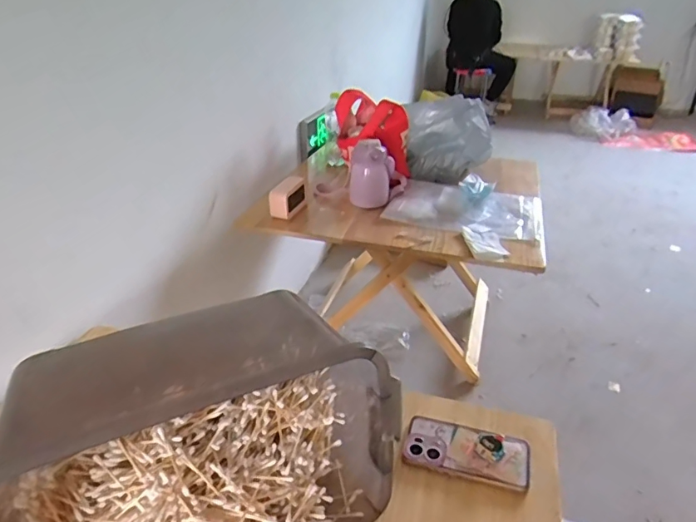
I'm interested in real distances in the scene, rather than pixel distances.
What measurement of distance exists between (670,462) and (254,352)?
1.356 meters

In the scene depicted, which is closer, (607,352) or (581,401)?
(581,401)

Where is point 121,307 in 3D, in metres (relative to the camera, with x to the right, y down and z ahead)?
(-0.535, 0.109, 1.220)

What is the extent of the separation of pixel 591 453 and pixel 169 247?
1277mm

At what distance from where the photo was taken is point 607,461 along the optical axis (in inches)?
53.24

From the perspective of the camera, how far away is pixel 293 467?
1.845 feet

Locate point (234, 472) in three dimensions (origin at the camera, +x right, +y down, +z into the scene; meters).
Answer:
(-0.118, 0.222, 0.534)

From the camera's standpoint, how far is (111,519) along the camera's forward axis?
1.639 feet

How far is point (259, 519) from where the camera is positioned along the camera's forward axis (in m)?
0.504

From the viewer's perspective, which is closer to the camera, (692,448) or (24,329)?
(24,329)

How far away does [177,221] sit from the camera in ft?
4.404

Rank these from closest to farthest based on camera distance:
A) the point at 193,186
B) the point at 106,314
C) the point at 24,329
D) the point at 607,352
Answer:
the point at 24,329
the point at 106,314
the point at 193,186
the point at 607,352

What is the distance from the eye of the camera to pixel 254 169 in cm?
149.8

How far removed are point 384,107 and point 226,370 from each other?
1.063m

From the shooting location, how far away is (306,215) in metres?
1.396

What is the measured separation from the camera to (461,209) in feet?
4.607

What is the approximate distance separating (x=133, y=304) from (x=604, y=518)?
127.8 centimetres

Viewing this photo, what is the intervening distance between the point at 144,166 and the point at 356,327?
87.8cm

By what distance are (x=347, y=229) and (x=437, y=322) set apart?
0.442 meters

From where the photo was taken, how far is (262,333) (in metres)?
0.602

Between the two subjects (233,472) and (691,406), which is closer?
(233,472)

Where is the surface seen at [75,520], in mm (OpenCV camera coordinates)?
(-262, 250, 497)

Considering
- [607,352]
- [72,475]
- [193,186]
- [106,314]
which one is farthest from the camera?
[607,352]
